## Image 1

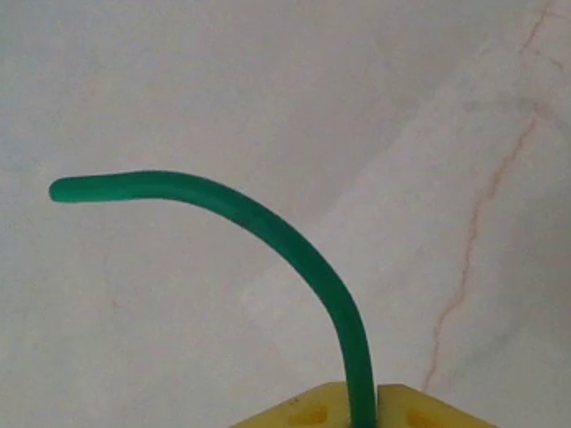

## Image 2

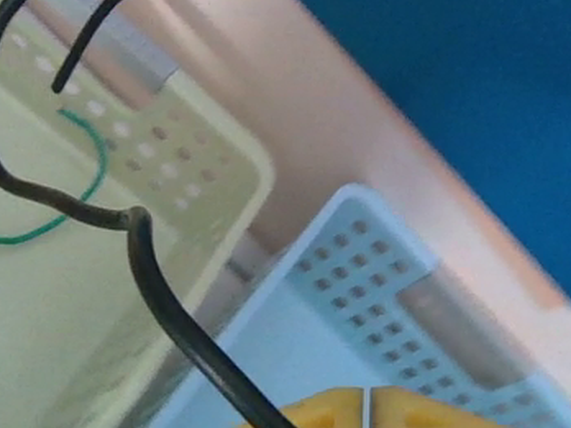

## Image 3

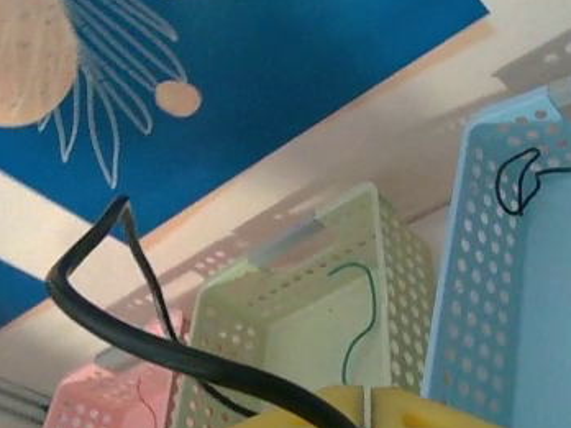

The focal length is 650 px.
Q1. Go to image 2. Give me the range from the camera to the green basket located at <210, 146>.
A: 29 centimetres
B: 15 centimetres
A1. A

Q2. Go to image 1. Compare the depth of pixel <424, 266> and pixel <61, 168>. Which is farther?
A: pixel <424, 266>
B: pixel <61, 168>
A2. B

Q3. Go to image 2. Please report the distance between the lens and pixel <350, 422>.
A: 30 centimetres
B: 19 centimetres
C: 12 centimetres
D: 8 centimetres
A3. D

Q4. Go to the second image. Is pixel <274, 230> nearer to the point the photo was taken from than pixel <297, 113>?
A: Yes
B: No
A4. B

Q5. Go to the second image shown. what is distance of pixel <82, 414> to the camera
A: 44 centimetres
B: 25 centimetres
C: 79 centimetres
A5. B

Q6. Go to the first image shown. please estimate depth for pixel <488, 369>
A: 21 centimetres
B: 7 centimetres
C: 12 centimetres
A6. C

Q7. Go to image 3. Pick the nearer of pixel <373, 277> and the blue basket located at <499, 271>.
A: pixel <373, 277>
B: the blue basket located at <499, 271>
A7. B

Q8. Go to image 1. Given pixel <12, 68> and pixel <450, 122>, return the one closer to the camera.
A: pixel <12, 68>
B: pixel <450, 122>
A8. B

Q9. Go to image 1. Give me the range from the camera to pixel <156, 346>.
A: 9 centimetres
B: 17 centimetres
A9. B

